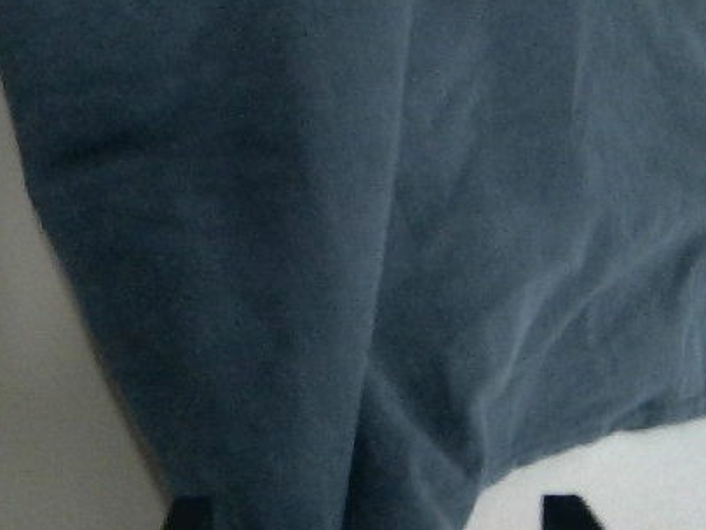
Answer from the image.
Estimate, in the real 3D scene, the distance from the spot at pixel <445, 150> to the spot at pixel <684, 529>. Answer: It's about 20.2 cm.
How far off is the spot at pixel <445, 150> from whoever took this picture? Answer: Roughly 24.1 cm from the viewpoint.
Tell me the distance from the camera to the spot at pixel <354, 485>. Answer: Roughly 22.6 cm.
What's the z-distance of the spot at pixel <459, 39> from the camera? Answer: The spot at pixel <459, 39> sits about 24.3 cm away.
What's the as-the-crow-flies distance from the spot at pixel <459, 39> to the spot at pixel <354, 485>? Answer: 13.3 cm or so.
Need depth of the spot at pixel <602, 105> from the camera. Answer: 27.9 cm from the camera.
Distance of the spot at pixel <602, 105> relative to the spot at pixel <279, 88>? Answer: Around 14.4 cm.
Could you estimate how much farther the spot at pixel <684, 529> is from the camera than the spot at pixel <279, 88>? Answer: Close to 16.1 cm.
